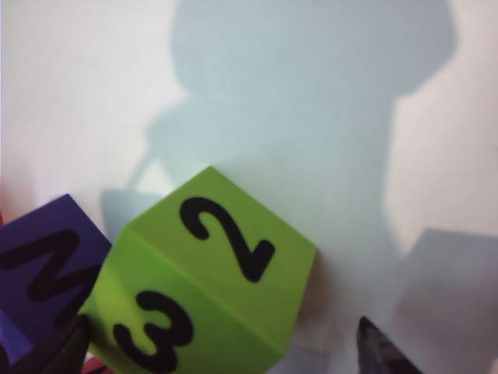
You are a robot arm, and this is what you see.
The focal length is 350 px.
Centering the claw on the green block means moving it 0.004 meters left and 0.020 meters up.
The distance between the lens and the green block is 0.080 meters.
